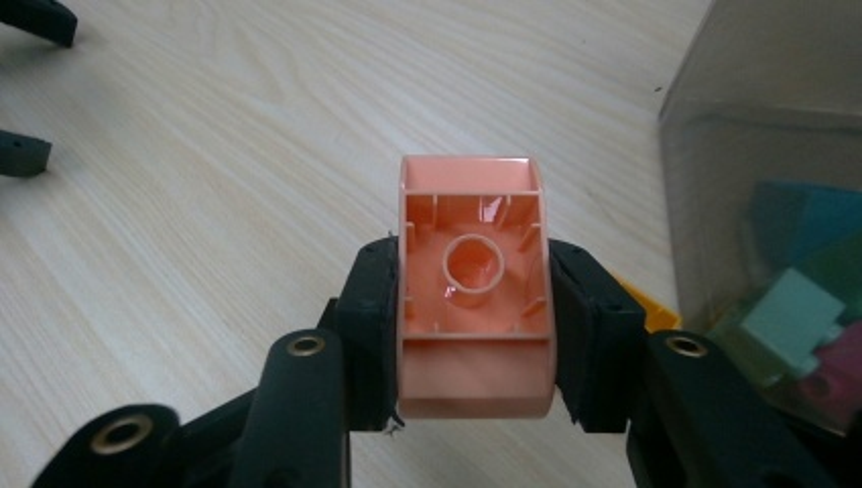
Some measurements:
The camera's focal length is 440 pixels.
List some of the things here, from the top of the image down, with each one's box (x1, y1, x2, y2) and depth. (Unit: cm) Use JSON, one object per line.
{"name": "clear plastic bin", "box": [661, 0, 862, 429], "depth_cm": 22.5}
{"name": "blue toy block", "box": [750, 181, 862, 268], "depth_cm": 17.4}
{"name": "light green toy block", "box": [707, 268, 844, 386], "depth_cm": 14.1}

